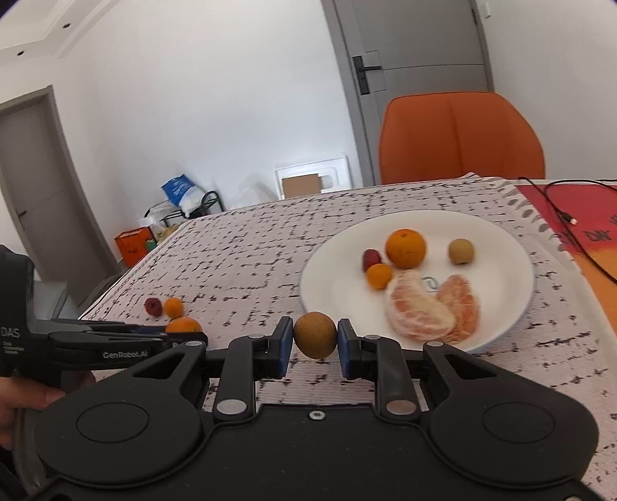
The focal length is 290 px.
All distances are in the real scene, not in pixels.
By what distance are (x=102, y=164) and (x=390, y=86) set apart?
241.3cm

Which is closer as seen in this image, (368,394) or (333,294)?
(368,394)

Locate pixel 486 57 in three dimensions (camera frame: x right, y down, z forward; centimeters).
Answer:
(98.4, -109.1, 111.8)

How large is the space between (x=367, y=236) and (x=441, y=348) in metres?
0.231

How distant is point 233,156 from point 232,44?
764mm

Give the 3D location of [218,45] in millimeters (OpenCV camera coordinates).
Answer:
(-577, -1292, 1425)

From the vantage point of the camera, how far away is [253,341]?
3.72 inches

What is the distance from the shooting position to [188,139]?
5.944 ft

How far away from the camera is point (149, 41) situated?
1.439 metres

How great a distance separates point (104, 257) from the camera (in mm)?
2304

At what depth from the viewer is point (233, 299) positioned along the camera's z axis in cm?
31.8

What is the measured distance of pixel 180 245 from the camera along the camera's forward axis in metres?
0.513

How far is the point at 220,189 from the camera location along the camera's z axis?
6.452 ft

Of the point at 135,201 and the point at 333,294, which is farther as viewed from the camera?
the point at 135,201

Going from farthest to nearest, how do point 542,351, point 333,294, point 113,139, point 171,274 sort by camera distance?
1. point 113,139
2. point 171,274
3. point 333,294
4. point 542,351

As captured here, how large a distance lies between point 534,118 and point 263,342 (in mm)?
1415

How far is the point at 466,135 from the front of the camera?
656 millimetres
